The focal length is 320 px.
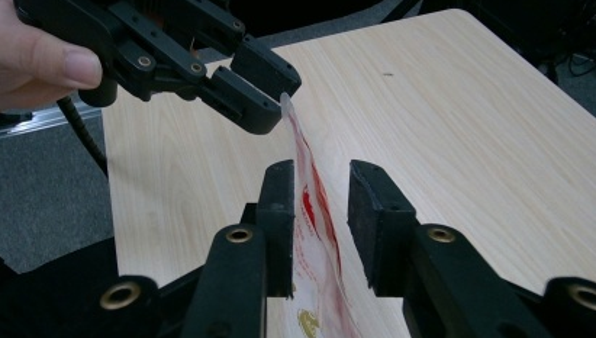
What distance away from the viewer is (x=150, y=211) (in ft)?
1.043

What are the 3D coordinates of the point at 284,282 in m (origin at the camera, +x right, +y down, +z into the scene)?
(-0.003, 0.028, 0.077)

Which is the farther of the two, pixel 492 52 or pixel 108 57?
pixel 492 52

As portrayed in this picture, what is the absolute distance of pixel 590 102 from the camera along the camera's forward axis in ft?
4.255

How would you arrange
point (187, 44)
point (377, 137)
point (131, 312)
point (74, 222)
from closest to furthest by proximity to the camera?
point (131, 312), point (187, 44), point (377, 137), point (74, 222)

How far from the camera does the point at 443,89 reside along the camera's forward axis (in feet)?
1.403

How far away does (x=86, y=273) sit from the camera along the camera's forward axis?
1.182ft

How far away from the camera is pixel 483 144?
0.380 metres

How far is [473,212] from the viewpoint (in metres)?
0.332

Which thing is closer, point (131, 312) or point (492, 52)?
point (131, 312)

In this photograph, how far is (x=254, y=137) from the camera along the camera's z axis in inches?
14.65

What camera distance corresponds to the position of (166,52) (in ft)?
0.460

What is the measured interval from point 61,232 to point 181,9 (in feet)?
3.482

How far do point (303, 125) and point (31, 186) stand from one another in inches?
42.63

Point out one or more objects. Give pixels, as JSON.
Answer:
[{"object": "pouch", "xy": [315, 232]}]

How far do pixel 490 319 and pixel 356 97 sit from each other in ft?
1.263

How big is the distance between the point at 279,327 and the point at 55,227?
1.003 m

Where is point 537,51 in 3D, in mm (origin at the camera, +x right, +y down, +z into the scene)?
(977, -480, 1284)
